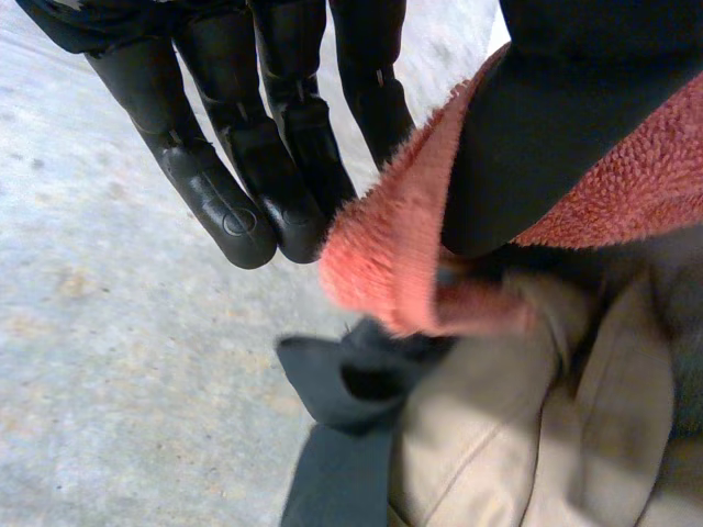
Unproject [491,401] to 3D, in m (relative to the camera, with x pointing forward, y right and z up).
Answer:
(0.165, 0.053, -0.052)

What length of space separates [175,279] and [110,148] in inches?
6.59

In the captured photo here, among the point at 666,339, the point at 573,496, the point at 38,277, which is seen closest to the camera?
the point at 573,496

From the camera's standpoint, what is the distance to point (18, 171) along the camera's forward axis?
45.9cm

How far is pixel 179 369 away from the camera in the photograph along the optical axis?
1.549ft

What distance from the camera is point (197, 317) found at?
1.587 ft

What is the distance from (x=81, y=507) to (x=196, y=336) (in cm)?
19.9

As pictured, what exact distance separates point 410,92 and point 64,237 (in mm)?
474

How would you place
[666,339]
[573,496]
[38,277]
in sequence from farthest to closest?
[38,277], [666,339], [573,496]

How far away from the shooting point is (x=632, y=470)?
144 mm

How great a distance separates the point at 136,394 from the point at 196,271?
0.476 feet

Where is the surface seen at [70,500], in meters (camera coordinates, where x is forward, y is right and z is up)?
(0.431, -0.284, -0.235)

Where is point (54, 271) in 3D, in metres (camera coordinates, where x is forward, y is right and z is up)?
(0.453, -0.316, -0.005)

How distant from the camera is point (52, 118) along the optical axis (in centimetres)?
47.7

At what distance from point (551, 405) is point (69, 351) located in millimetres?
468

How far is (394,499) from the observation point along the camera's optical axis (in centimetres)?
18.0

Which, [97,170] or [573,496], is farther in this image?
[97,170]

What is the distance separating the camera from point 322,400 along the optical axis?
161 millimetres

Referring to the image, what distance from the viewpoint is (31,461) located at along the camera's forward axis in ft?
1.39

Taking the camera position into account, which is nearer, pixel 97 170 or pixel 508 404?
pixel 508 404

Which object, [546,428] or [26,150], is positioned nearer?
[546,428]

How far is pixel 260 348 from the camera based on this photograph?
1.633ft

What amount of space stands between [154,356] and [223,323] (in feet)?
0.26
